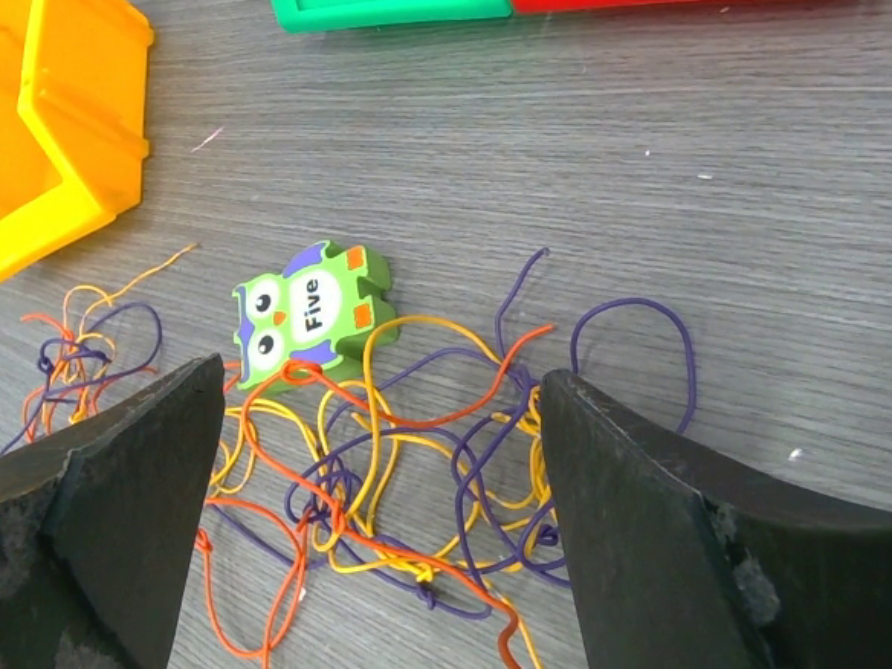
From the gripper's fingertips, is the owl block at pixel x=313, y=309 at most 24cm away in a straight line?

yes

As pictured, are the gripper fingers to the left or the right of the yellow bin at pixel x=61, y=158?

right

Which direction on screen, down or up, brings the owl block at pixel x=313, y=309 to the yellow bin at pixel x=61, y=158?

up

